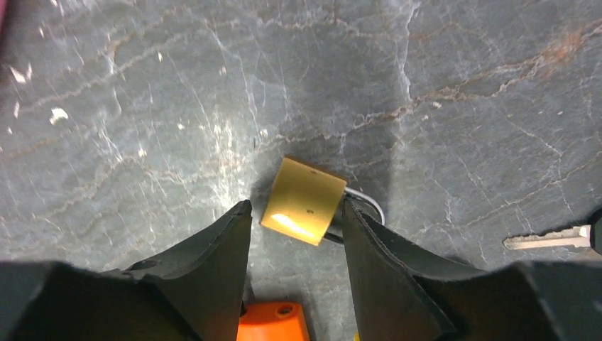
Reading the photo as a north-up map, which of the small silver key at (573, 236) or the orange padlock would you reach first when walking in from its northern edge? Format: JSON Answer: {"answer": "the small silver key"}
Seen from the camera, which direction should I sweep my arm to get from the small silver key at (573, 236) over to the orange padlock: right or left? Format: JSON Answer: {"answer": "left"}
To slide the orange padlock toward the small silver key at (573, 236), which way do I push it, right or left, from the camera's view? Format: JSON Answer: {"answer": "right"}
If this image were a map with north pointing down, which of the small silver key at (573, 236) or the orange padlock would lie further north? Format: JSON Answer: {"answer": "the orange padlock"}
